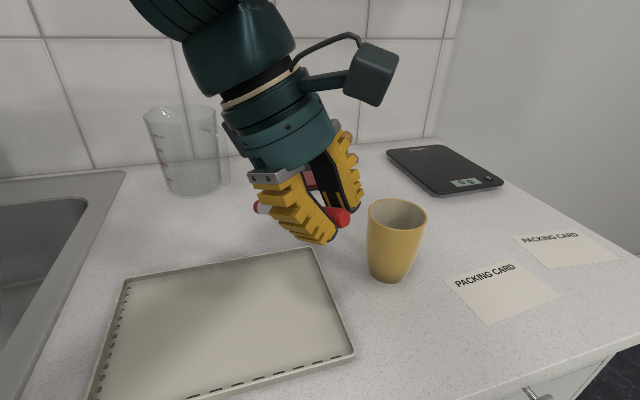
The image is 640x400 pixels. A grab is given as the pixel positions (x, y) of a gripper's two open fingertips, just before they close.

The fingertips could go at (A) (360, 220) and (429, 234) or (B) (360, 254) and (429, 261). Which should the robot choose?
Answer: A

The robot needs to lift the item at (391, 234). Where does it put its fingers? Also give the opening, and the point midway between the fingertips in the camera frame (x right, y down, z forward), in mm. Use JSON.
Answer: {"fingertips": [[358, 225], [429, 240]], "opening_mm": 90, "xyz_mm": [94, 42, 397]}

